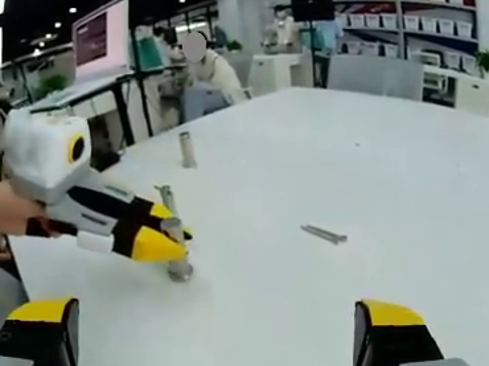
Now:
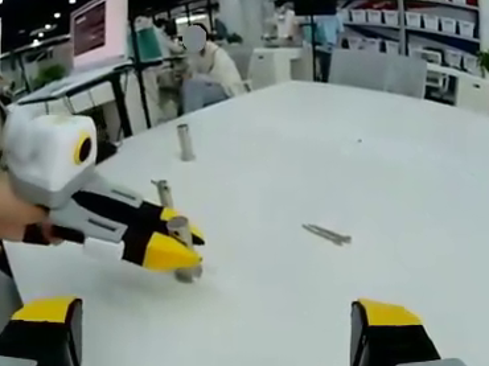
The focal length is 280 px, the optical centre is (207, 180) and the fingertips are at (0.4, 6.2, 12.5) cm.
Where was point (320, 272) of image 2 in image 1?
[317, 270]
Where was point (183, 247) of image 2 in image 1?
[173, 243]
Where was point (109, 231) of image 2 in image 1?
[100, 225]
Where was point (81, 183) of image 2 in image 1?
[75, 179]
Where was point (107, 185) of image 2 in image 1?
[101, 181]
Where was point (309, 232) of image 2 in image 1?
[306, 232]
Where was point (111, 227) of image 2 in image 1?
[102, 222]
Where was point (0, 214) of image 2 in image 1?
[1, 209]
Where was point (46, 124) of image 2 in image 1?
[42, 124]
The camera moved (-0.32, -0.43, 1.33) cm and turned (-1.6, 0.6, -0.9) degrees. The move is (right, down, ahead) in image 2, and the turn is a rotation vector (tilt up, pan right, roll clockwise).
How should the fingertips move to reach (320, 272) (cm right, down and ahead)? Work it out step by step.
Match in image 1: (317, 270)
Lens distortion: too large to triangulate
Estimated depth: about 24.0 cm
Right of the camera: about 10.8 cm
Down from the camera: about 8.7 cm
Offset = (right, down, depth) - fingertips = (10.8, 8.7, 24.0) - (0.4, 6.2, 12.5) = (10.4, 2.5, 11.5) cm
Between the fingers? no
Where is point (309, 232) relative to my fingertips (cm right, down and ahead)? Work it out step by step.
Match in image 1: (306, 232)
Lens distortion: small
Without the rotation = (306, 232) rotated by (1.6, -0.6, 0.9) degrees = (301, 225)
Disparity in x = 301 - 309 = -8 px, too small to triangulate
Estimated depth: about 29.2 cm
Right of the camera: about 11.3 cm
Down from the camera: about 5.7 cm
Offset = (right, down, depth) - fingertips = (11.3, 5.7, 29.2) - (0.4, 6.2, 12.5) = (10.9, -0.5, 16.7) cm
Between the fingers? no
